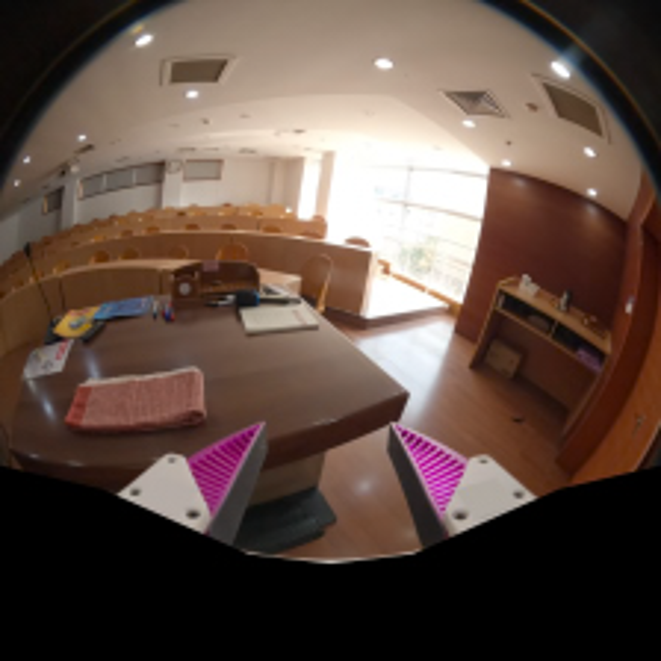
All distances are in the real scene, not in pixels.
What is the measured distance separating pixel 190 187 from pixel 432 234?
6228 millimetres

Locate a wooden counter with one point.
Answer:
(208,255)

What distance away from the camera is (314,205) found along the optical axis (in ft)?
21.30

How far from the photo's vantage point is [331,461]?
1.47m

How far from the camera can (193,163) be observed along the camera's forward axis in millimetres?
5204

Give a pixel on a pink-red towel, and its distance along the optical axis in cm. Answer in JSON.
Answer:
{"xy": [137, 399], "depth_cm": 43.2}

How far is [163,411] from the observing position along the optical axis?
429mm

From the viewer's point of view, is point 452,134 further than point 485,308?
No

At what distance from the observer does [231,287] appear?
1.06 m

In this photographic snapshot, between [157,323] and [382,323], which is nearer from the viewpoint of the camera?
[157,323]

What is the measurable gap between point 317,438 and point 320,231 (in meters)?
4.16

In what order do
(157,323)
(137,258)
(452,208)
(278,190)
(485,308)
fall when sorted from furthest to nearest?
(278,190) → (452,208) → (485,308) → (137,258) → (157,323)

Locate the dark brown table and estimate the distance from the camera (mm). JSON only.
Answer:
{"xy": [281, 390], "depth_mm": 590}

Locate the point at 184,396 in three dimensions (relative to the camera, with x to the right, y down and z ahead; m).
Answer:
(-0.314, 0.144, 0.477)

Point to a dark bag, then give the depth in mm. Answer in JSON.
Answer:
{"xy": [210, 287], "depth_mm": 1025}

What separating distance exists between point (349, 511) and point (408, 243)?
15.991 ft

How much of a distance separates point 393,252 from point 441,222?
132.3cm

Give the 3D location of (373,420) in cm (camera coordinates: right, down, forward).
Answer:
(10.6, 22.8, 61.5)

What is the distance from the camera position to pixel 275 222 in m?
3.98

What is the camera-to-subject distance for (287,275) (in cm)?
210.7

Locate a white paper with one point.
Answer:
(51, 358)

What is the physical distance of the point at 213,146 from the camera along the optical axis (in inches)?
170.11
